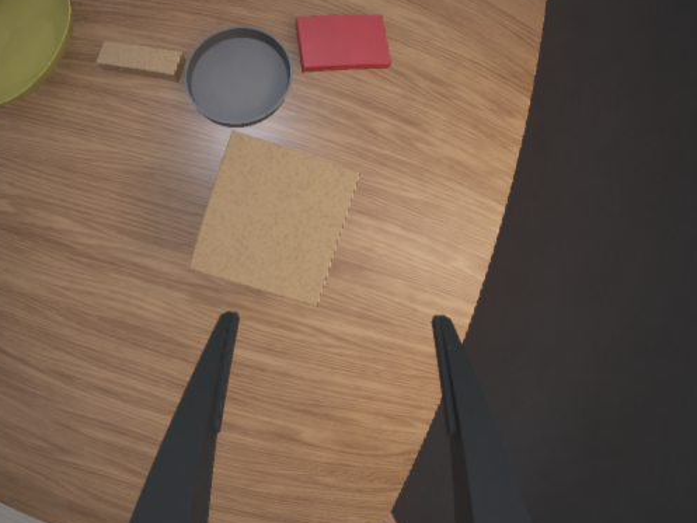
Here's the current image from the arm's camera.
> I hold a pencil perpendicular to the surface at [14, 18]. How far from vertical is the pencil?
27 deg
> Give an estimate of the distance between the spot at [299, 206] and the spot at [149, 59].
20.3 centimeters
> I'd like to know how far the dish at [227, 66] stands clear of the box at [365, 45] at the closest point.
1.1 centimeters
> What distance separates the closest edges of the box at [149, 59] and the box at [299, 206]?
9.2 centimeters
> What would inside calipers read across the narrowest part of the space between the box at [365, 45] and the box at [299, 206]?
9.2 centimeters
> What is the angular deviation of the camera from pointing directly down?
14 deg
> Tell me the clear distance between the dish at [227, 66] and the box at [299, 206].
2.3 centimeters
